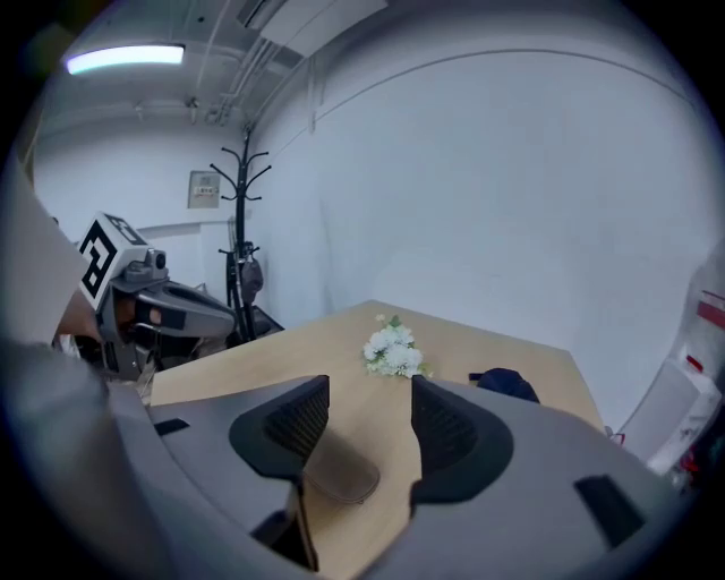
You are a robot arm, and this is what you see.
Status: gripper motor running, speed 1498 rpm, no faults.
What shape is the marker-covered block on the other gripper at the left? A cube
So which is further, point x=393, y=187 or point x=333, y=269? point x=333, y=269
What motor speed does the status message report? 1498 rpm
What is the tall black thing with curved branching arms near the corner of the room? A coat rack
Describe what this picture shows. A fisheye view past a gripper's two jaws shows a light wooden table with white flowers and a dark blue cap on it, in a white-walled room with a black coat stand and another gripper at the left.
